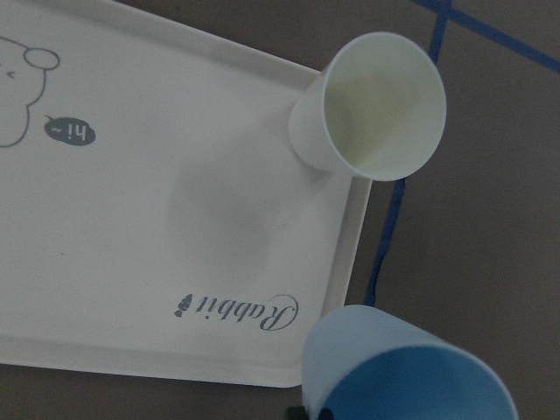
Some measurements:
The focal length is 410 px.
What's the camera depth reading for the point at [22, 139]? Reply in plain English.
The point at [22, 139] has a depth from the camera of 23.5 cm.
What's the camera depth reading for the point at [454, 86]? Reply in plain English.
The point at [454, 86] has a depth from the camera of 31.8 cm.
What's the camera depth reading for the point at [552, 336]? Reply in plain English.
The point at [552, 336] has a depth from the camera of 36.4 cm.
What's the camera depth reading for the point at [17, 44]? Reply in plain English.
The point at [17, 44] has a depth from the camera of 23.3 cm.
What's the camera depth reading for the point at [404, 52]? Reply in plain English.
The point at [404, 52] has a depth from the camera of 22.4 cm.
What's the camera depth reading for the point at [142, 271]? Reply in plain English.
The point at [142, 271] has a depth from the camera of 26.1 cm.
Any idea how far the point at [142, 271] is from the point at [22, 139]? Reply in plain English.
The 3D distance between the point at [142, 271] and the point at [22, 139] comes to 10.4 cm.
